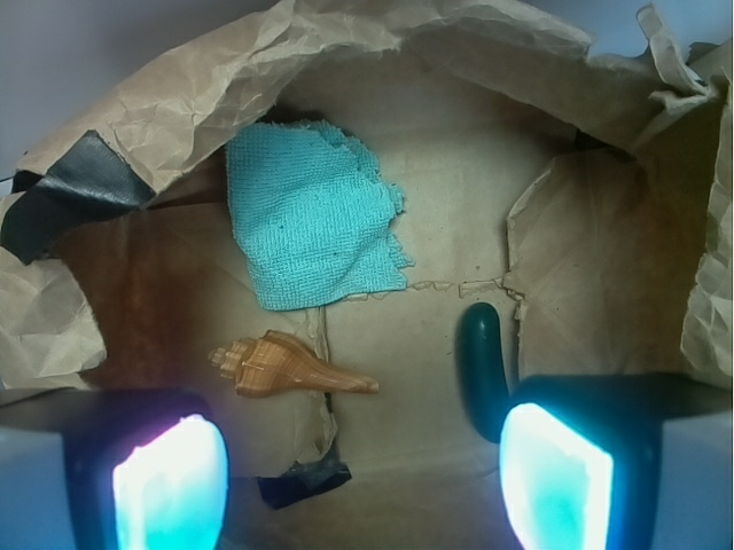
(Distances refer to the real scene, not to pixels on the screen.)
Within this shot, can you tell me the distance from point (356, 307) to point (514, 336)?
8.7cm

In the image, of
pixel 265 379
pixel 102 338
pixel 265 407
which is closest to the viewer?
pixel 102 338

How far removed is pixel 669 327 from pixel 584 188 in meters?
0.082

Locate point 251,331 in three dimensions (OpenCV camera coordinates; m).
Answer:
(-0.053, 0.028, 0.205)

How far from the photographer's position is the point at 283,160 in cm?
16.1

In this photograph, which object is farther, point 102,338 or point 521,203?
point 521,203

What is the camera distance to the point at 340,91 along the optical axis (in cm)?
17.8

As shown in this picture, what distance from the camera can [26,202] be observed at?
0.088 metres

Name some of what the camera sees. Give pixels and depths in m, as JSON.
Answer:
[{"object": "seashell", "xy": [289, 367], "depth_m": 0.181}, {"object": "plastic pickle", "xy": [481, 364], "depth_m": 0.189}]

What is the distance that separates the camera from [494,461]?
0.667 feet

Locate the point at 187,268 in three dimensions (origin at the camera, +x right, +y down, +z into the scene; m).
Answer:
(-0.088, -0.007, 0.205)

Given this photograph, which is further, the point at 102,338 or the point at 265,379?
the point at 265,379

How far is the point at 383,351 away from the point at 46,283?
6.05 inches

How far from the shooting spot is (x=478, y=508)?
0.669 ft

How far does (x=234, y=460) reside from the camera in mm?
206

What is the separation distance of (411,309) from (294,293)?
64mm

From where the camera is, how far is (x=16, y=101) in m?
0.208

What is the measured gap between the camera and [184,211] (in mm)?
203
